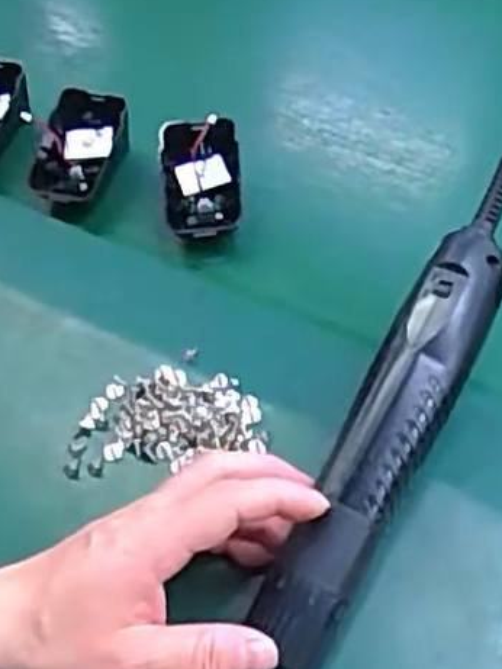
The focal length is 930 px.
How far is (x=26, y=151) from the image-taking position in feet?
1.838

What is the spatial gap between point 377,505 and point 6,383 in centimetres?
21.7

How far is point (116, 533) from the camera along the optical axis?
36.0 cm

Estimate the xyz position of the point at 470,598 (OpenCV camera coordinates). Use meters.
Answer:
(0.092, 0.109, 0.395)

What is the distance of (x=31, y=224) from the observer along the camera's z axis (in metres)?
0.540

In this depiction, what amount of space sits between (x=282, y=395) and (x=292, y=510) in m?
0.109

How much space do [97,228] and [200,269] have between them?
65mm

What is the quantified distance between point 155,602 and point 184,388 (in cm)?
12.4

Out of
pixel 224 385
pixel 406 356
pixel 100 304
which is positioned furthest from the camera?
pixel 100 304

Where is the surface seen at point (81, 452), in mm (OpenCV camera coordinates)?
(-78, 54, 450)

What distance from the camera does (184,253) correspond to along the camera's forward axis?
1.738 ft

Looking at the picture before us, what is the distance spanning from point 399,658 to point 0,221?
323mm

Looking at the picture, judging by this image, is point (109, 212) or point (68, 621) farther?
point (109, 212)

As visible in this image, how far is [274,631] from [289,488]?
51 millimetres

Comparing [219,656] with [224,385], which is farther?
[224,385]

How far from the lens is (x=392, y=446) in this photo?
0.384m

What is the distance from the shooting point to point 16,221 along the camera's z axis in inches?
21.32

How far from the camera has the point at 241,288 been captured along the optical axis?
0.507 m

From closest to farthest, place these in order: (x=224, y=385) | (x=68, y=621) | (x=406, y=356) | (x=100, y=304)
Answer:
(x=68, y=621)
(x=406, y=356)
(x=224, y=385)
(x=100, y=304)

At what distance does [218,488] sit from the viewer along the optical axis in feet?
1.214

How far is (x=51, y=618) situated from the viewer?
344 mm

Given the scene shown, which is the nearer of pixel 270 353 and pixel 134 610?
pixel 134 610

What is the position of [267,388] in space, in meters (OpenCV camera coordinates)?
(0.009, 0.026, 0.471)
